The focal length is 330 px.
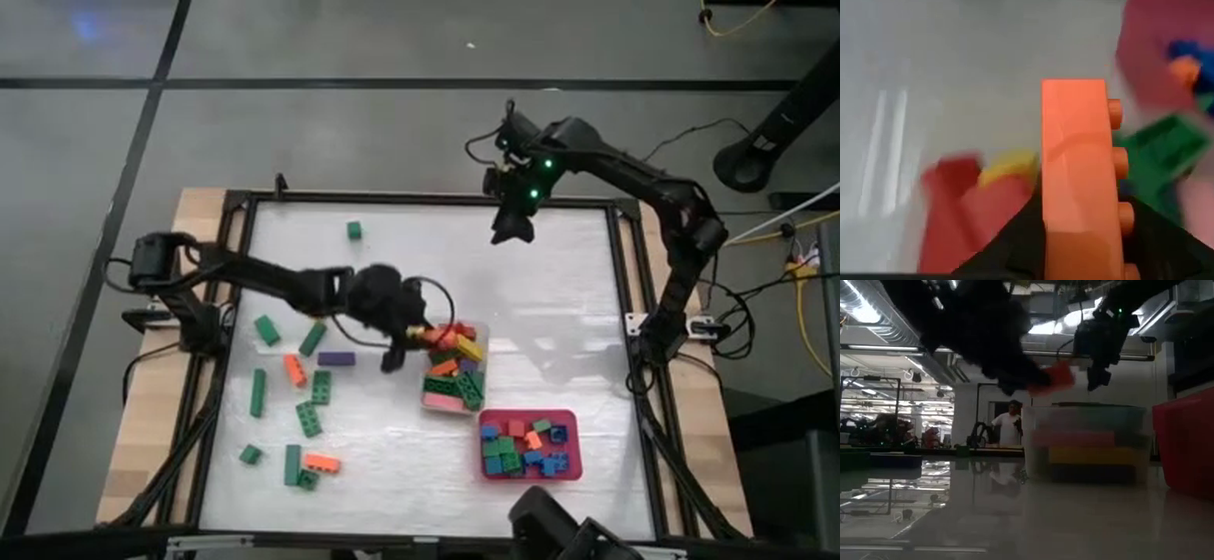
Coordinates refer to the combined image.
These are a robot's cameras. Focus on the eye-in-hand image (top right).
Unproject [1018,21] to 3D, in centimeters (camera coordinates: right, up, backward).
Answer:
(-0.9, 13.8, -38.9)

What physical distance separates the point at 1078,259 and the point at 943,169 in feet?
0.330

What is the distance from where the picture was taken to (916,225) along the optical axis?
0.714ft

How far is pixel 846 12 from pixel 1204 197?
383 millimetres

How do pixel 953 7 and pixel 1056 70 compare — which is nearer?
pixel 1056 70

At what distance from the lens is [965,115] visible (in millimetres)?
286

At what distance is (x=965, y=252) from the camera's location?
0.472 feet

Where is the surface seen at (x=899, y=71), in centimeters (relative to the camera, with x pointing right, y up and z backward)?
(-11.8, 6.3, -31.0)

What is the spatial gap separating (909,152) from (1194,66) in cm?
27.3

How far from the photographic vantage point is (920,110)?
28.4 centimetres

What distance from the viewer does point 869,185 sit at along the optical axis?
23.3 centimetres

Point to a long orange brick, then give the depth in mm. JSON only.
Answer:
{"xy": [1075, 161], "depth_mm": 90}

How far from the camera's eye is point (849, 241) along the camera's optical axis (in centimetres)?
20.6

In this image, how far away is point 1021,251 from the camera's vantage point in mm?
67

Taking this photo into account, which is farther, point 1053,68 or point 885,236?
point 1053,68

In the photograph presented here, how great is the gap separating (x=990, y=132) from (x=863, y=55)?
15.1 centimetres

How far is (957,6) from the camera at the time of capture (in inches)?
15.53

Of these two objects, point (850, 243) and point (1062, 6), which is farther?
point (1062, 6)
